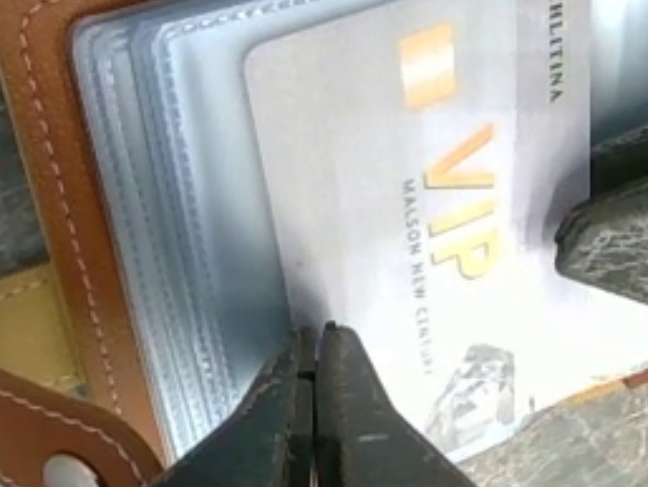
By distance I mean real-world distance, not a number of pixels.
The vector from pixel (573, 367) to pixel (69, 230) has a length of 3.8 in.
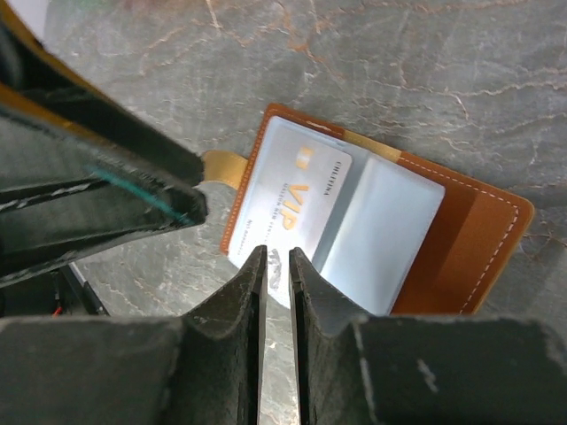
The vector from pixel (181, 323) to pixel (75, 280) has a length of 17.7 in.
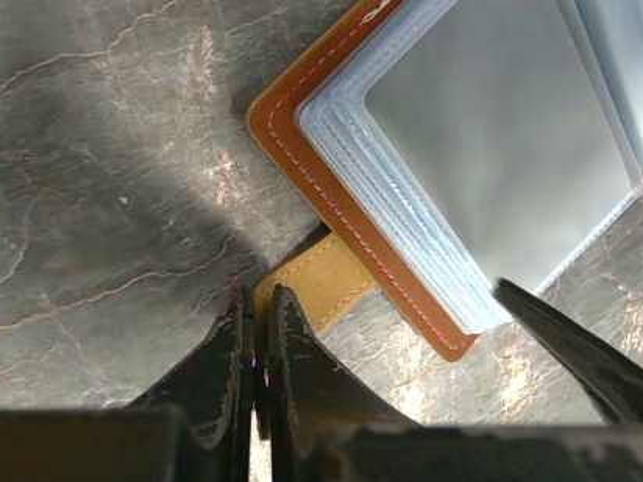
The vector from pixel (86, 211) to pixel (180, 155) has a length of 0.9 in.
